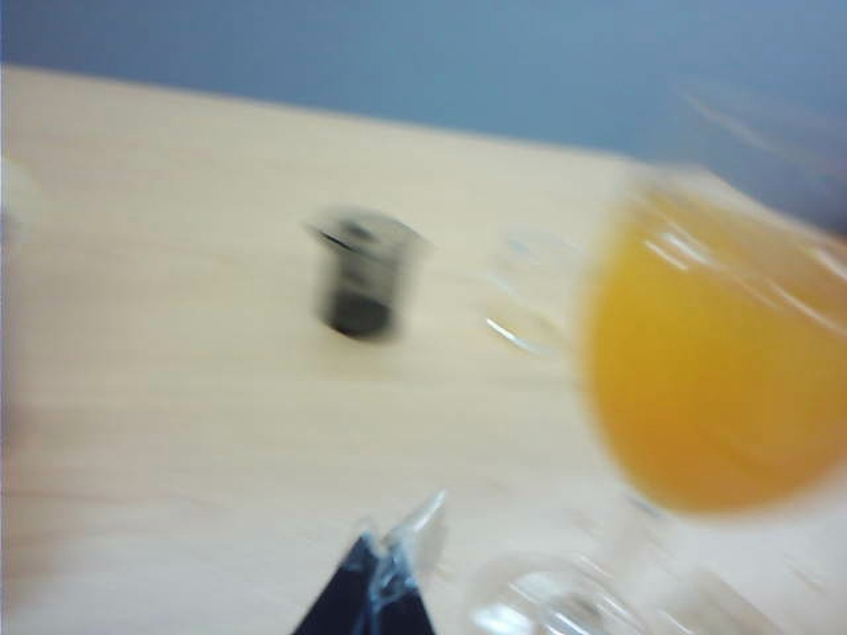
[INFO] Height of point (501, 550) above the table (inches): 0.0
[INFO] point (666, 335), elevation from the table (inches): 6.1
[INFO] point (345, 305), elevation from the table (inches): 0.8
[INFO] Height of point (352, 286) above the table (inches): 1.4
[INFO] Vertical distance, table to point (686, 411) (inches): 5.5
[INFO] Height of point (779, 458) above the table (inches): 5.5
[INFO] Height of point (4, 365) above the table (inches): 0.0
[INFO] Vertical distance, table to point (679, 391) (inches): 5.7
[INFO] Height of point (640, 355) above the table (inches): 5.8
